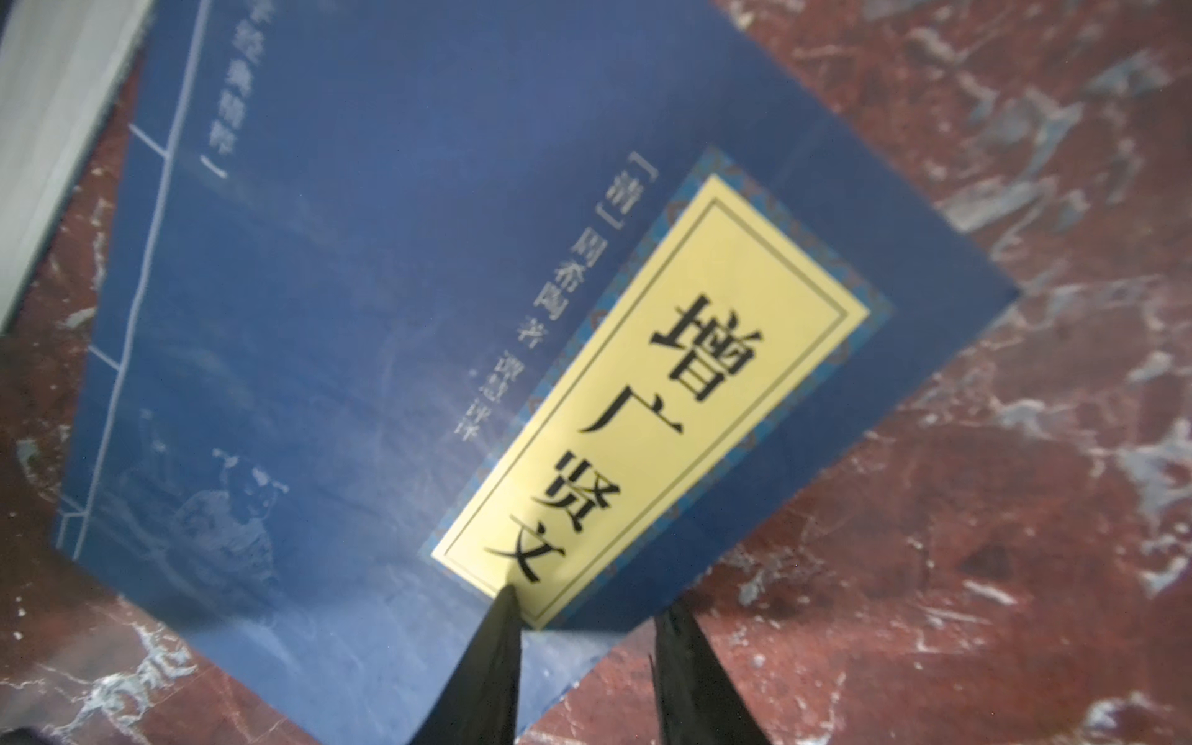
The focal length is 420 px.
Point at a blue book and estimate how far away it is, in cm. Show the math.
Location: (523, 288)
Endpoints: (148, 51), (702, 571)
Size in pixels = √((702 − 148)² + (571 − 51)²) = 760 px
Actual size ≈ 13.7 cm
Depth = focal length × actual size / size in pixels = 420 × 13.7 / 760 = 7.6 cm
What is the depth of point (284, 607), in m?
0.110
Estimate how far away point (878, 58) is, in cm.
6.2
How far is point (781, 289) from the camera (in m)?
0.065
